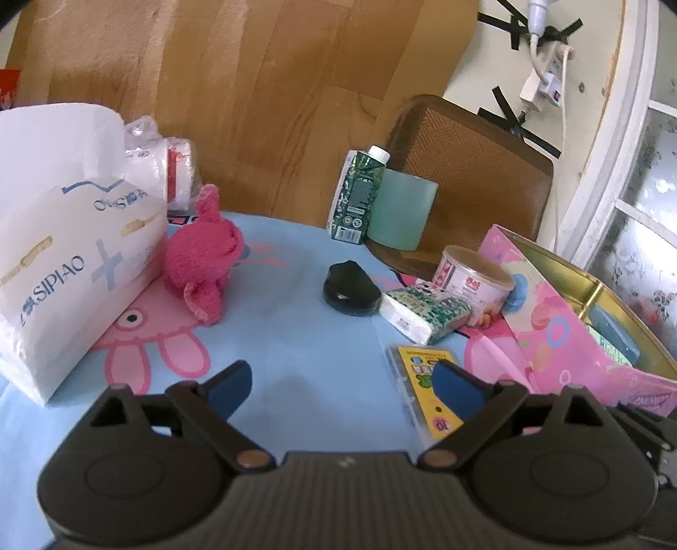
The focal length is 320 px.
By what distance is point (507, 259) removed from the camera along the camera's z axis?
0.351 m

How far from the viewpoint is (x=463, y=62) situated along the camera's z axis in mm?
370

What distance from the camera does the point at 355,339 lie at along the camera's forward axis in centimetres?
22.7

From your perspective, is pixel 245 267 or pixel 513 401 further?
pixel 245 267

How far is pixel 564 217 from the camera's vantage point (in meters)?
0.578

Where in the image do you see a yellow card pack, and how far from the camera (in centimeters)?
(423, 380), 19.7 centimeters

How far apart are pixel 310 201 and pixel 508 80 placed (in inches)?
15.79

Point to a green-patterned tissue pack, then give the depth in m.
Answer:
(425,313), 0.243 m

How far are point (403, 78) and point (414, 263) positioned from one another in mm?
268

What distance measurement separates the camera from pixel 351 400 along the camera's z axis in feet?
0.583

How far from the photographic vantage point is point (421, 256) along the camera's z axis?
0.407 metres

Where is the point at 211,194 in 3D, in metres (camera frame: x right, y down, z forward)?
(-0.094, -0.066, 0.198)

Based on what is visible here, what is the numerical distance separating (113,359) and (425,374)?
0.641ft

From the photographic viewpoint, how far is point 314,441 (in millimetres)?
146

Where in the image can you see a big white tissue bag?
[63, 261]

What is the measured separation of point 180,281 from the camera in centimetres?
18.9

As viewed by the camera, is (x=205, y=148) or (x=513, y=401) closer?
(x=513, y=401)

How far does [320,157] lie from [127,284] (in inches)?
13.10

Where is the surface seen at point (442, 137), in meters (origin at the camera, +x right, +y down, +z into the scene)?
(0.143, -0.227, 0.415)

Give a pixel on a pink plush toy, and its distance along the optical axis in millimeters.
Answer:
(203, 257), 186 millimeters

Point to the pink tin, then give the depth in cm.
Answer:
[563,338], 23.1 cm

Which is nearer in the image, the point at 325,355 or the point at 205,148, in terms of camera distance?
the point at 325,355

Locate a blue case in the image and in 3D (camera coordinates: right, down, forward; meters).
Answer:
(613, 334), at (0.420, 0.069, 0.359)
